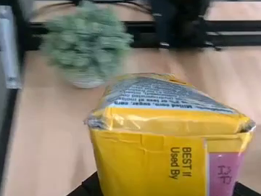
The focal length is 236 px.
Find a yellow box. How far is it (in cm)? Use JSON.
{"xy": [168, 162], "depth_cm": 5.9}
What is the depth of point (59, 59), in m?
0.379
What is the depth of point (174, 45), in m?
0.548
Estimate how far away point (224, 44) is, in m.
0.567
